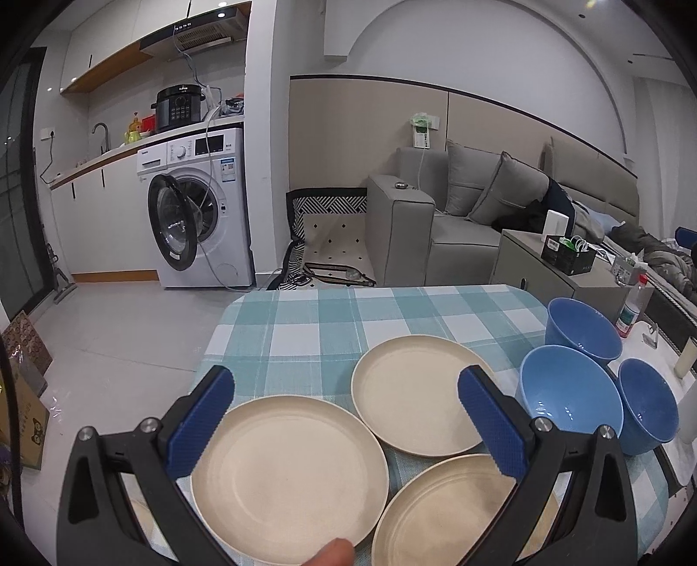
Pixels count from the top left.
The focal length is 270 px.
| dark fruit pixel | no dark fruit in view |
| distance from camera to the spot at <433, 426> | 282 mm |
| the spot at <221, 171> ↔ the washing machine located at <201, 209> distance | 218 mm |
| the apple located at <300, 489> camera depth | can't see any apple |
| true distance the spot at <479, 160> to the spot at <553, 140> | 929 mm |
